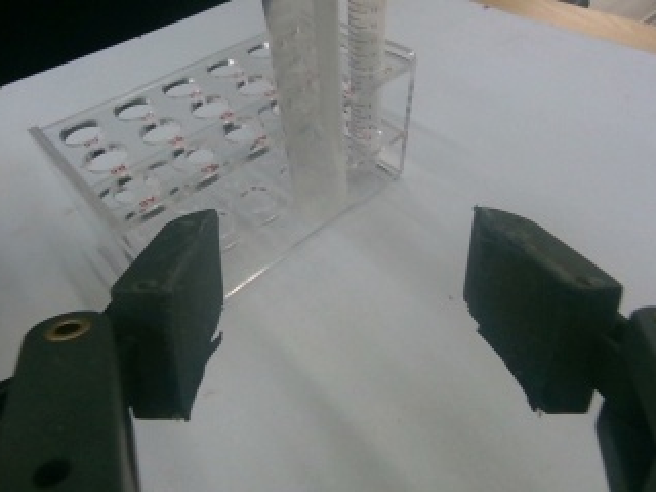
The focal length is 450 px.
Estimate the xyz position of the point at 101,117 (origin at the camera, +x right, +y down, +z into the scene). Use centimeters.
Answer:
(-9.7, -5.5, 18.6)

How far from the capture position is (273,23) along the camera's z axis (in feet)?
0.50

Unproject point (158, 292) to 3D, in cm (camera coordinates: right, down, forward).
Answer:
(-2.7, 0.7, 7.0)

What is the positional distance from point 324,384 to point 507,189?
0.15 meters

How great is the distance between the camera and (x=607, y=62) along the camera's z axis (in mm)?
334

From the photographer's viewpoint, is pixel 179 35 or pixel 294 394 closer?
pixel 294 394

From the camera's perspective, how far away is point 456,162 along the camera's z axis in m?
0.27

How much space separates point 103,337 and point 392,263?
0.544 feet

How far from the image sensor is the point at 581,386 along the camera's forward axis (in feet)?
0.26

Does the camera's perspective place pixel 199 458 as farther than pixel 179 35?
No

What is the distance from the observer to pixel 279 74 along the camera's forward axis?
171 mm

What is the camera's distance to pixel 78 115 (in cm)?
18.8

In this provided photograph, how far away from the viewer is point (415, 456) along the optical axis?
161 millimetres

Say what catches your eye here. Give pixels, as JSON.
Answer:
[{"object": "clear acrylic rack", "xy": [228, 175]}]

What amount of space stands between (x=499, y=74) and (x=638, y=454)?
1.044 feet

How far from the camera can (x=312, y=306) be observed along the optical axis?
0.669 feet

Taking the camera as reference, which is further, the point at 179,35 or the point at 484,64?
the point at 179,35

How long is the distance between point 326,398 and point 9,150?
0.893 feet
